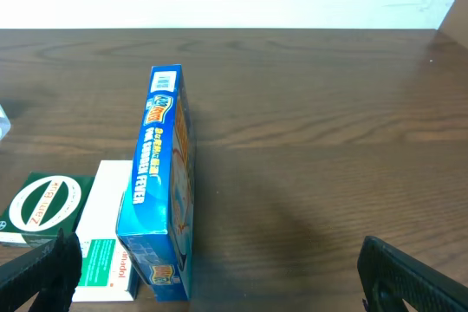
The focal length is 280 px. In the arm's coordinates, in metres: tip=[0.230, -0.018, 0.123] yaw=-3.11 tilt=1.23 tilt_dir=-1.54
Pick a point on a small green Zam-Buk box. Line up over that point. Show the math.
Small green Zam-Buk box: pixel (43, 211)
Going straight down, the gripper lands: below the picture
Offset right in the picture ≈ -0.144 m
Offset up in the picture ≈ 0.090 m
Picture right, in the arm's axes = (cos(yaw), sin(yaw)) = (cos(-3.11), sin(-3.11)) = (-1.000, -0.032)
Picture up, in the arm's axes = (-sin(yaw), cos(yaw)) = (0.032, -1.000)
Move = offset right · picture right + offset up · picture up = -0.144 · (-1.000, -0.032) + 0.090 · (0.032, -1.000) = (0.147, -0.085) m
New position = tip + move = (0.230, -0.018) + (0.147, -0.085) = (0.377, -0.103) m
Length of the move = √(0.147² + (-0.085)²) = 0.170 m
Lined up already (within 0.02 m)? 0.170 ≥ 0.02, so no
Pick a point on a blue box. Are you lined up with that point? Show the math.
Blue box: pixel (155, 220)
Going straight down, the gripper lands: below the picture
Offset right in the picture ≈ -0.032 m
Offset up in the picture ≈ 0.036 m
Picture right, in the arm's axes = (cos(yaw), sin(yaw)) = (cos(-3.11), sin(-3.11)) = (-1.000, -0.032)
Picture up, in the arm's axes = (-sin(yaw), cos(yaw)) = (0.032, -1.000)
Move = offset right · picture right + offset up · picture up = -0.032 · (-1.000, -0.032) + 0.036 · (0.032, -1.000) = (0.033, -0.035) m
New position = tip + move = (0.230, -0.018) + (0.033, -0.035) = (0.263, -0.053) m
Length of the move = √(0.033² + (-0.035)²) = 0.048 m
Lined up (within 0.02 m)? 0.048 ≥ 0.02, so no
